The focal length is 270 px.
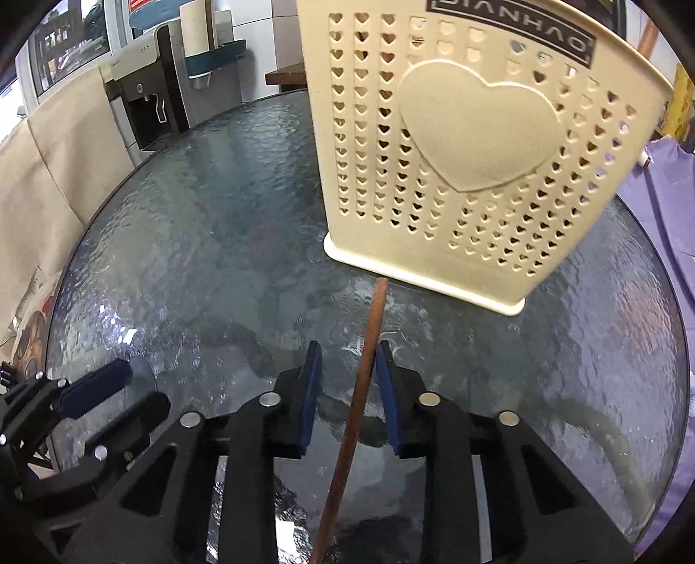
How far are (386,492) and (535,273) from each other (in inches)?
4.81

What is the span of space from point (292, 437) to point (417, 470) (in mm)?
70

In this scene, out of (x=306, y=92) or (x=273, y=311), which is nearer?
(x=273, y=311)

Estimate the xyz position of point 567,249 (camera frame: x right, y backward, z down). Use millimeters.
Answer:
(94, -85, -13)

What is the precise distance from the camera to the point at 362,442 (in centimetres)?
10.6

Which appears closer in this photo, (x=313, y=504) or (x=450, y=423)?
(x=450, y=423)

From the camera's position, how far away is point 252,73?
61.8cm

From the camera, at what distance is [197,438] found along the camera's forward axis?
0.059 metres

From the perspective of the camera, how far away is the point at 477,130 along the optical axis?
0.067 metres

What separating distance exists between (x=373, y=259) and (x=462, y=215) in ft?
0.194

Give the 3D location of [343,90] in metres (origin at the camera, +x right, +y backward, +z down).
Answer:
(-0.001, -0.074, -0.064)

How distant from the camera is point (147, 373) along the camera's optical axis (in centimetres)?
11.8

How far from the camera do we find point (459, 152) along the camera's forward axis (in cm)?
7.7

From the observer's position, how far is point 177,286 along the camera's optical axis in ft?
0.505

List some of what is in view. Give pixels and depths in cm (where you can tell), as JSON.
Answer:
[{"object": "brown chopstick", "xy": [367, 369], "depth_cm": 11.2}, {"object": "purple flowered cloth", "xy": [665, 225]}, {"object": "cream perforated utensil caddy", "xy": [456, 151], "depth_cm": 7.7}]

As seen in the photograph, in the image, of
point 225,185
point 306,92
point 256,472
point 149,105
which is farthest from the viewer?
point 149,105

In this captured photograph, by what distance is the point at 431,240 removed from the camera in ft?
0.382

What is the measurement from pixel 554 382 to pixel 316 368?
138 mm
